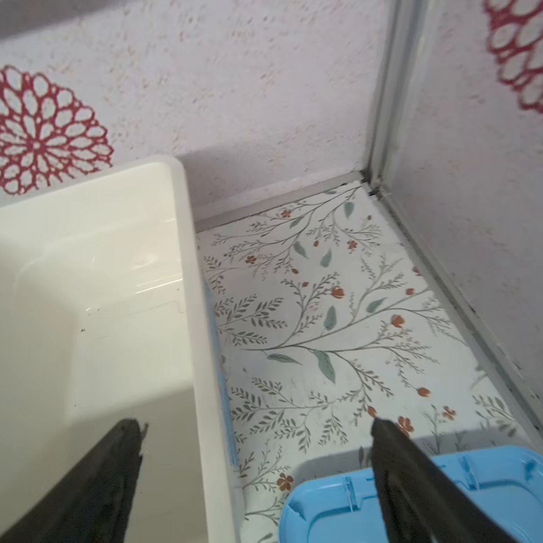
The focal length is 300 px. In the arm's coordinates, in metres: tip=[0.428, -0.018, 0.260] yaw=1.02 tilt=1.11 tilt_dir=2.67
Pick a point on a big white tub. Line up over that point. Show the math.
Big white tub: pixel (196, 329)
Spot straight below the gripper: (298, 481)
Gap right in the image ≈ -0.050 m
Gap up in the image ≈ 0.072 m
Image right, in the arm's axes = (cos(yaw), sin(yaw)) = (cos(1.02), sin(1.02)) = (0.523, 0.852)
Image up, in the arm's axes = (-sin(yaw), cos(yaw)) = (-0.852, 0.523)
Move = gap right × image right + gap up × image up = -0.050 × (0.523, 0.852) + 0.072 × (-0.852, 0.523) = (-0.087, -0.005) m
Target = tip + move = (0.428, -0.018) + (-0.087, -0.005) = (0.341, -0.023) m
Length of the move = √((-0.087)² + (-0.005)²) = 0.087 m
Lined up before the move (within 0.02 m)? 0.087 ≥ 0.02, so no
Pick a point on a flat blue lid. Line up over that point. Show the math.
Flat blue lid: pixel (483, 494)
Spot straight below the gripper: (298, 481)
Gap right in the image ≈ 0.159 m
Gap up in the image ≈ -0.012 m
Image right, in the arm's axes = (cos(yaw), sin(yaw)) = (cos(1.02), sin(1.02)) = (0.523, 0.852)
Image up, in the arm's axes = (-sin(yaw), cos(yaw)) = (-0.852, 0.523)
Move = gap right × image right + gap up × image up = 0.159 × (0.523, 0.852) + (-0.012) × (-0.852, 0.523) = (0.093, 0.129) m
Target = tip + move = (0.428, -0.018) + (0.093, 0.129) = (0.521, 0.111) m
Length of the move = √(0.093² + 0.129²) = 0.159 m
Lined up before the move (within 0.02 m)? 0.159 ≥ 0.02, so no
